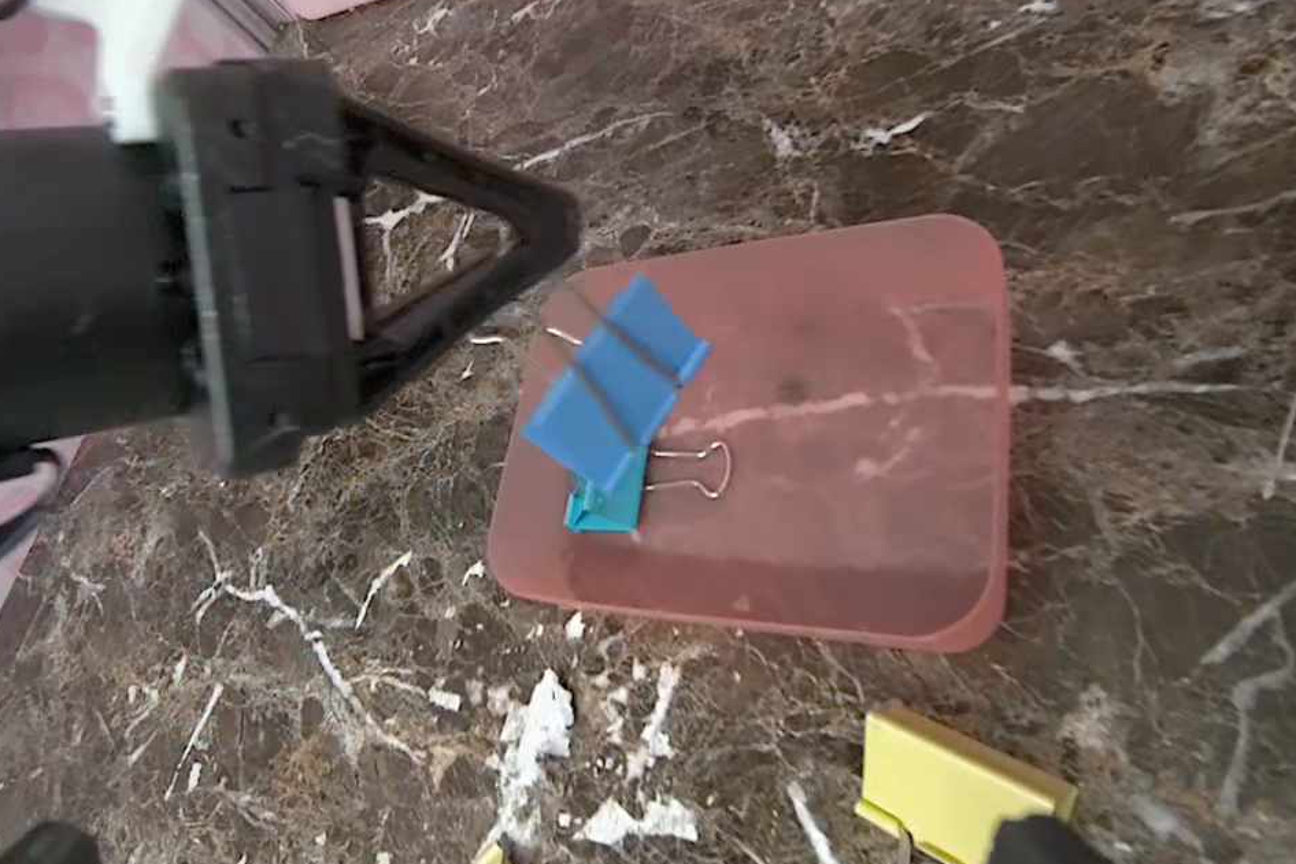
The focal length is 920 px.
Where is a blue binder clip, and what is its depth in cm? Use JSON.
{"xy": [617, 385], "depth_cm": 26.0}
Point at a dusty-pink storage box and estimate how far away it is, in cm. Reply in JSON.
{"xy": [839, 434], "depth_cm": 33.6}
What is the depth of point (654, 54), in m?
0.493
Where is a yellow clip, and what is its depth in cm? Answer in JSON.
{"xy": [955, 786], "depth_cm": 25.3}
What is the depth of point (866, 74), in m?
0.402
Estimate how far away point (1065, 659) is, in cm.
26.7
